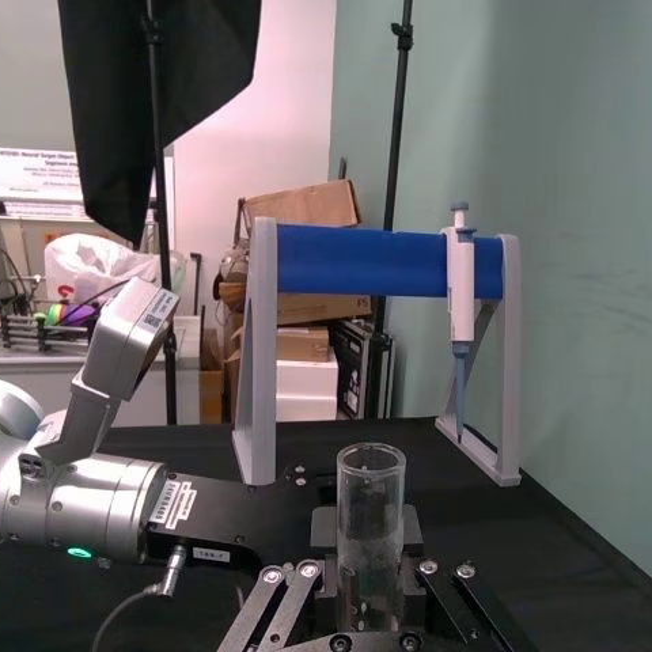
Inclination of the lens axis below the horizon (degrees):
13
